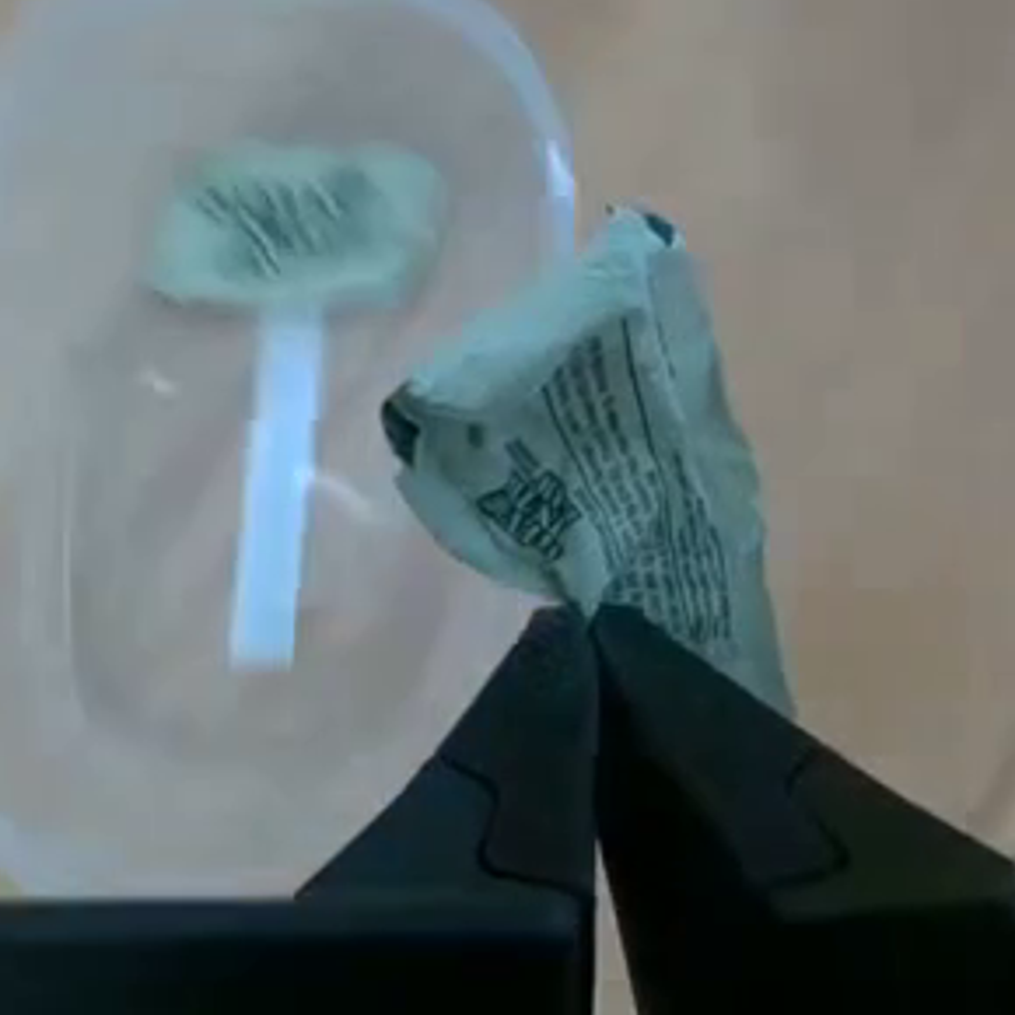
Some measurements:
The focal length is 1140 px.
The pale green Stevia packet seen at (295, 225) — how long is it, in cm? Roughly is fine. Number only.
Answer:
5
Determine the physical width of the pale green Stevia packet seen at (295, 225). (in cm) Roughly is fine. Number only.
Answer:
3
What is the true 3D distance from the green-white packet seen at (558, 428) to the pale green Stevia packet seen at (295, 225), in cm? Roughly is fine. Number only.
Answer:
12
What is the distance between the camera and the green-white packet seen at (558, 428), in cm? Roughly is fine. Number only.
Answer:
11
